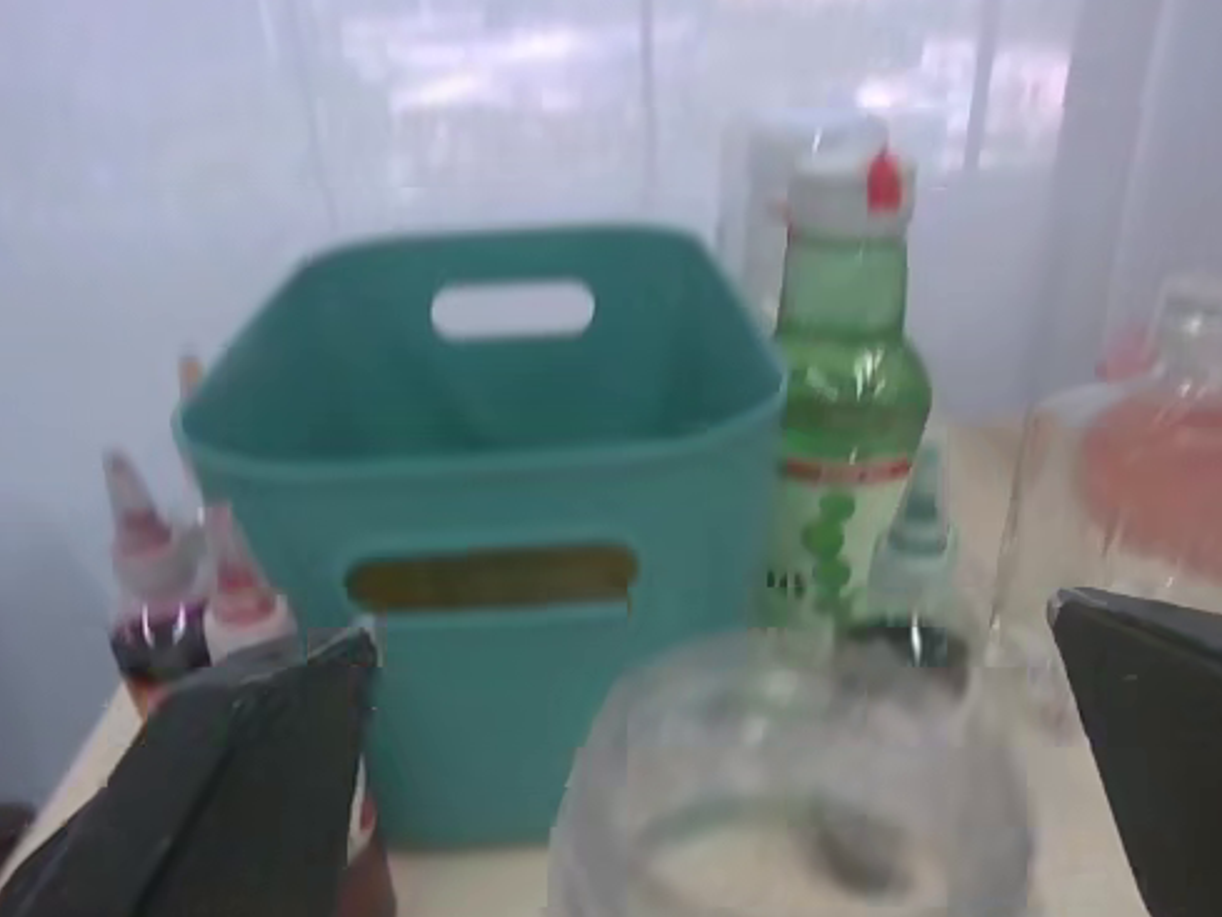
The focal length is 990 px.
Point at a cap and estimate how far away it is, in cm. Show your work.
Pixel: (845, 196)
Edge pixels: (788, 193), (913, 193)
Size in pixels = 913 - 788 = 125 px
Actual size ≈ 4.1 cm
Distance from the camera = focal length × actual size / size in pixels = 990 × 4.1 / 125 = 32.5 cm
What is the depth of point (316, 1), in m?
0.60
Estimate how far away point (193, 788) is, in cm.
6.4
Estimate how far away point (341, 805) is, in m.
0.09
